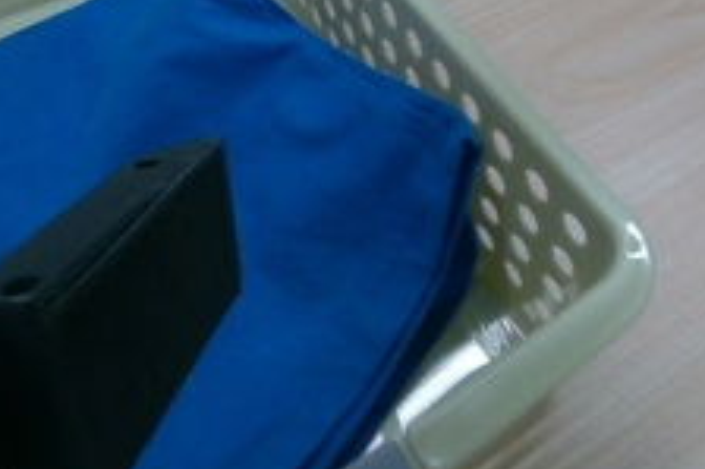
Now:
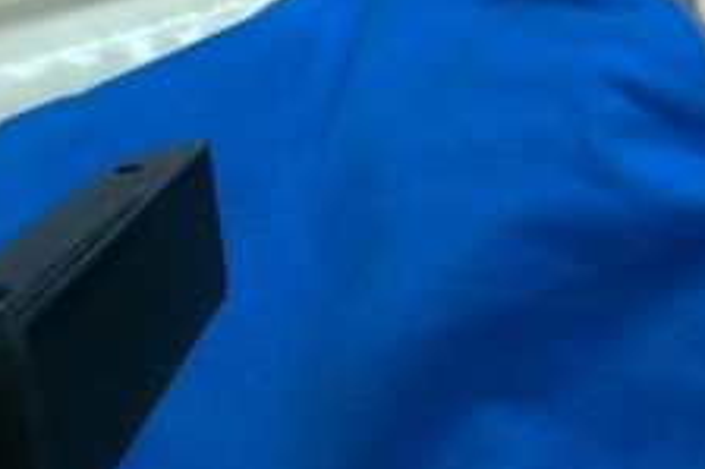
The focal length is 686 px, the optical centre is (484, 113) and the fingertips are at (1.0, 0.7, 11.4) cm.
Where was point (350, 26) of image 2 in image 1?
[108, 20]
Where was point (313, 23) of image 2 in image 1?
[86, 17]
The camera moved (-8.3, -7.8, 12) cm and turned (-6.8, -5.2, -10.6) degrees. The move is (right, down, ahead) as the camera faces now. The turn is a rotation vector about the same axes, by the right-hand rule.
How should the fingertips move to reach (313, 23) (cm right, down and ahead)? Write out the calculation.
Same point in image 1: (86, 17)
Lens distortion: small
Corrected for the turn = (86, 17) rotated by (6.8, 5.2, 10.6) degrees = (186, -127)
Parallax in y = -127 - 23 = -150 px
Pixels from centre = -127 - 113 = -240 px
Depth = (focal length · move down - pixels from centre · move ahead) / parallax = (686 · (-7.8) - (-240) · 12) / (-150) = (-5350.8 - (-2880)) / (-150) = -2470.8 / (-150) = 16.5 cm
Right of the camera = (x - centre x) · depth / focal length = (313 - 484) · 16.5 / 686 = -4.1 cm
Down from the camera = (y - centre y) · depth / focal length = (23 - 113) · 16.5 / 686 = -2.2 cm
From the fingertips = (right, down, depth) - fingertips = (-4.1, -2.2, 16.5) - (1.0, 0.7, 11.4) = (-5.1, -2.9, 5.1) cm
Between the fingers? no
